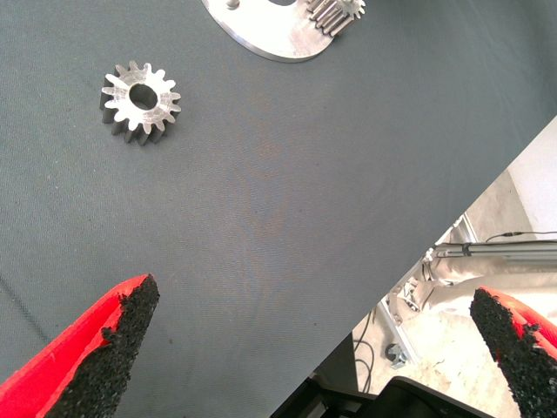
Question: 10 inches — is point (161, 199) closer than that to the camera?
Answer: Yes

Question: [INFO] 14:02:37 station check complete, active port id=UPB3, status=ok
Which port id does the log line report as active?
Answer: UPB3

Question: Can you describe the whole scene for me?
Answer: Two red gripper fingers with black pads reach in over a dark grey surface. A loose metal gear lies on it, and near the top edge is a metal plate with another gear on it. Past the edge of the surface, a pale floor with cables and metal framing can be seen.

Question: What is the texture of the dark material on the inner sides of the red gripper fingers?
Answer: It looks rough and crumbly, with a grainy black surface.

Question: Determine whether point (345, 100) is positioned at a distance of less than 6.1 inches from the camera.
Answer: No

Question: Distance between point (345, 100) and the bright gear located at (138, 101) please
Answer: Approx. 6.9 inches

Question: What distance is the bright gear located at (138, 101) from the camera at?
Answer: Approx. 8.0 inches

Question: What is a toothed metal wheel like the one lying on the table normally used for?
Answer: It meshes with other toothed parts to pass on turning motion in a machine.

